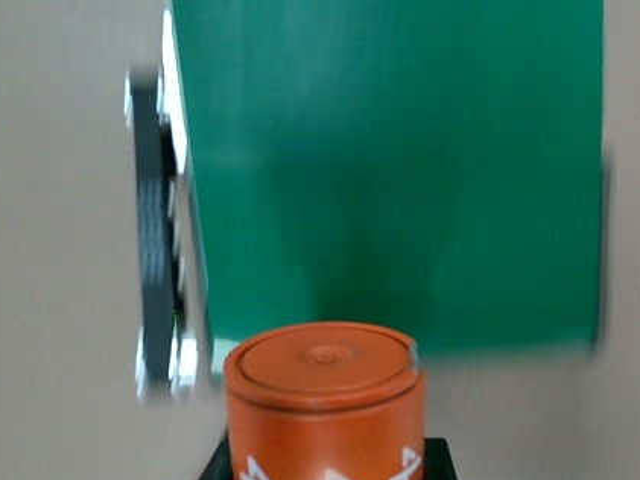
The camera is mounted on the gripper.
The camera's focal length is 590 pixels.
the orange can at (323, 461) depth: 11.3cm.
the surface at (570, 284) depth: 21.6cm.
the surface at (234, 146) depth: 21.0cm.
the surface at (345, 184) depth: 21.2cm.
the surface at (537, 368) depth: 29.7cm.
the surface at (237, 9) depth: 20.1cm.
